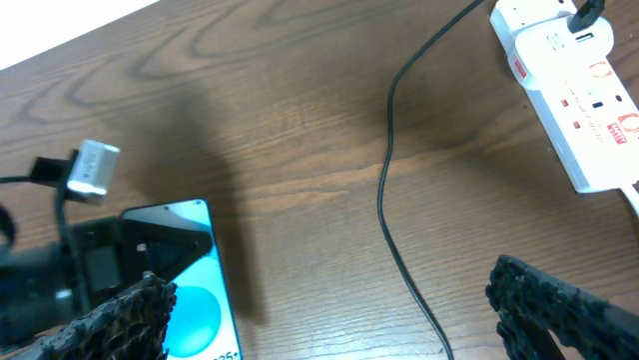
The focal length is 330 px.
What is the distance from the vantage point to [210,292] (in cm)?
28.7

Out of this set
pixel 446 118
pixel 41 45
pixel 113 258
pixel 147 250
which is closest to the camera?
pixel 113 258

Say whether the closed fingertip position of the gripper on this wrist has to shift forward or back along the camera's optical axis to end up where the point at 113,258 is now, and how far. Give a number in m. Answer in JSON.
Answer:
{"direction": "forward", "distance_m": 0.127}

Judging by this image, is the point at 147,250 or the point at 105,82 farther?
the point at 105,82

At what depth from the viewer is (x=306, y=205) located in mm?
351

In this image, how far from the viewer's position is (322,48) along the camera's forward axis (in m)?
0.388

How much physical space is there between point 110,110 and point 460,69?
17.78 inches

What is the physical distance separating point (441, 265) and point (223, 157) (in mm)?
267

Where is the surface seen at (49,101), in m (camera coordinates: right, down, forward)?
(-0.397, -0.114, 0.477)

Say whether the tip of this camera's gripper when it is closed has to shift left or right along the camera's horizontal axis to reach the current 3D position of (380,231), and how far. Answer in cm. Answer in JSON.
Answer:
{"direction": "right", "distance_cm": 6.5}

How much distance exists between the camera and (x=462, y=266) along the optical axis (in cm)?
30.2

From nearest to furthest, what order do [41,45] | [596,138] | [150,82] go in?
[596,138] → [150,82] → [41,45]

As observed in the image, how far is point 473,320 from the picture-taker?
291 mm

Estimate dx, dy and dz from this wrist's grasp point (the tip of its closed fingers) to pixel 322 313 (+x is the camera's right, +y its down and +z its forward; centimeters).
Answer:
(0.7, 10.0, 22.8)

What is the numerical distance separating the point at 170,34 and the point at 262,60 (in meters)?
0.153

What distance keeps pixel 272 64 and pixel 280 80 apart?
0.026 m

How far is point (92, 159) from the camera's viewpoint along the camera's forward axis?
241mm

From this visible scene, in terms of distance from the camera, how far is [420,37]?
36.2cm

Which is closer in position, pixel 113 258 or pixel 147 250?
pixel 113 258

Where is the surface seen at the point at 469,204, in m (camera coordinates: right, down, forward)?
(0.148, 0.025, 0.313)

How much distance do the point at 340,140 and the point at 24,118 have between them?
1.591 ft

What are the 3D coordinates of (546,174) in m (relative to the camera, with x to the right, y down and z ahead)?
(0.217, -0.004, 0.302)

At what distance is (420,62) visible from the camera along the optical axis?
1.167ft

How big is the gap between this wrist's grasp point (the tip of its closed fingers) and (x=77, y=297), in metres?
0.199

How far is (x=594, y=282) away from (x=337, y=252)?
8.84 inches

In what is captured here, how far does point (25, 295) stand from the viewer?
19.8cm
